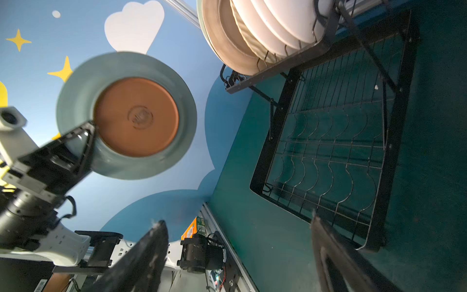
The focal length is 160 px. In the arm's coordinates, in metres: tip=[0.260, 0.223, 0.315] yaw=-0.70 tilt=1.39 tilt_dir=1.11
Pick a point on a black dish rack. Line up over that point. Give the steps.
Black dish rack: at (325, 169)
Going straight down, the gripper lands at: (410, 276)
Offset right in the image ≈ -0.042 m
Offset up in the image ≈ 0.185 m
Image right, in the arm's axes = (cos(yaw), sin(yaw)) = (cos(-0.70), sin(-0.70)) = (0.765, -0.644)
Image up, in the arm's axes = (-sin(yaw), cos(yaw)) = (0.644, 0.765)
Move = offset right × image right + offset up × image up = -0.042 × (0.765, -0.644) + 0.185 × (0.644, 0.765) = (0.087, 0.169) m
Target = tip + move = (0.260, 0.223) + (0.087, 0.169) = (0.347, 0.392) m
Length of the move = √(0.087² + 0.169²) = 0.190 m
Lined up before moving (within 0.02 m)? 0.190 ≥ 0.02, so no
